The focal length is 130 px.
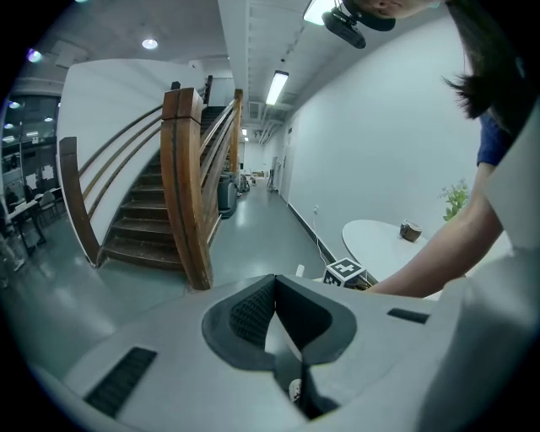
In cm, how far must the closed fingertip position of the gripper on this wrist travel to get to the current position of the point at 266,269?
116.5

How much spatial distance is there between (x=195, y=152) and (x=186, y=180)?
0.156 metres

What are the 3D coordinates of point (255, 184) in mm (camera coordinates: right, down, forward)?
(-588, -1039, 4379)

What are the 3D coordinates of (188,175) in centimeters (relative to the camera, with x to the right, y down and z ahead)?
(-40.1, -18.7, 53.5)

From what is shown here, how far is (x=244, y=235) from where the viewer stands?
164.9 cm

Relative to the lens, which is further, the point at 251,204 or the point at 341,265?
the point at 251,204

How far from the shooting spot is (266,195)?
11.780 ft

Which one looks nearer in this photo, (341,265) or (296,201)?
(341,265)

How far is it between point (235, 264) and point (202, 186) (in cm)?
79.9

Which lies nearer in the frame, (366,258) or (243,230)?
(366,258)

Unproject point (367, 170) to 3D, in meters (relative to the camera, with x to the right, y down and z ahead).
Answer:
(0.773, -0.350, 0.863)

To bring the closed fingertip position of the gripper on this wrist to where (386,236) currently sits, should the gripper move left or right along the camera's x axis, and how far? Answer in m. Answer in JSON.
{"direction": "right", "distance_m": 0.454}

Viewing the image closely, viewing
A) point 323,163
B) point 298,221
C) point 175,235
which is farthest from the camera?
point 298,221

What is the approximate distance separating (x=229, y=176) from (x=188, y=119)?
1.463m

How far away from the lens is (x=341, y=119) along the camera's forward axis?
1091 millimetres

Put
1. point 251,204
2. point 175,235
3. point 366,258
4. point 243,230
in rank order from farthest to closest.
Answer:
1. point 251,204
2. point 243,230
3. point 175,235
4. point 366,258

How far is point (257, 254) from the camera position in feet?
4.437

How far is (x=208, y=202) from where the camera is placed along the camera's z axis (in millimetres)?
1314

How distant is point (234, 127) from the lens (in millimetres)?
2055

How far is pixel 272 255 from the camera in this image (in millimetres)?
1371

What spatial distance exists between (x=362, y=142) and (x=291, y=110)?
262.6 centimetres

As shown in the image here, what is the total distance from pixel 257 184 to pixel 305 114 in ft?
9.385

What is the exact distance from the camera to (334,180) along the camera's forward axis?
1.305m

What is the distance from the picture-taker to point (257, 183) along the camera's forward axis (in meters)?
4.451

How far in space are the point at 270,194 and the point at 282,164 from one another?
3.027 ft

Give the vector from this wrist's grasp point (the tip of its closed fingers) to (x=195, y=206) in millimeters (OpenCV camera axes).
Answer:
(-422, -94, 517)

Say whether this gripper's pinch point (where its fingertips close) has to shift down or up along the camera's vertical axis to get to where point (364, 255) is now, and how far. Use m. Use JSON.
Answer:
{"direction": "down", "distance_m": 0.064}
